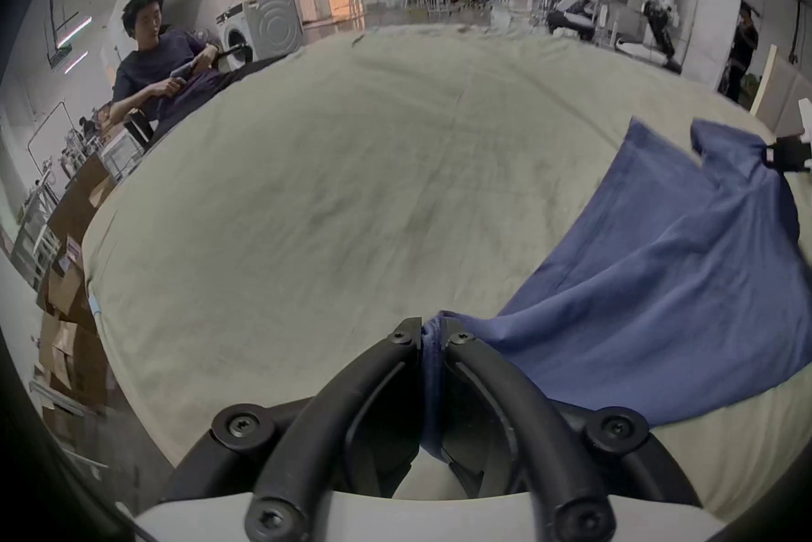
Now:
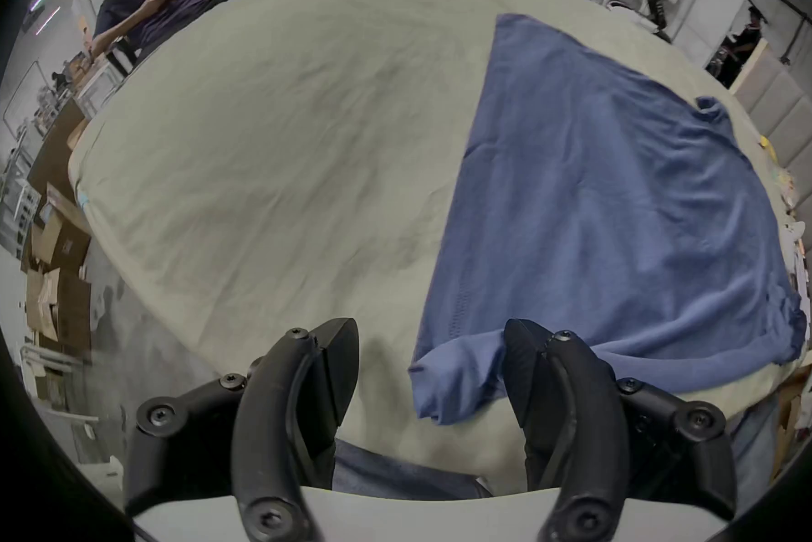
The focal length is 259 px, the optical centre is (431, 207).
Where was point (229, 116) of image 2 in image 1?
[235, 274]
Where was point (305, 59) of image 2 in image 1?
[323, 188]
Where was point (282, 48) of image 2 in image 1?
[294, 164]
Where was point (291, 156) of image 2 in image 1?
[325, 366]
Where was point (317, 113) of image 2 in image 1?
[349, 295]
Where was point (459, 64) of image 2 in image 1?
[522, 193]
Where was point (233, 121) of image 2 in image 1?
[242, 284]
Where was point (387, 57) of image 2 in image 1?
[429, 189]
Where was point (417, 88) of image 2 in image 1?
[478, 246]
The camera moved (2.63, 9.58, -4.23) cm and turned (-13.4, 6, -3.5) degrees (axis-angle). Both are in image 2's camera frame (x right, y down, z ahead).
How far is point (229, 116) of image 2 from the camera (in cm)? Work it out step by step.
In image 1: (235, 274)
Lens distortion: too large to triangulate
Depth ≈ 19.5 cm
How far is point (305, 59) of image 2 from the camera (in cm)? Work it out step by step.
In image 1: (323, 188)
Lens distortion: too large to triangulate
Depth ≈ 24.4 cm
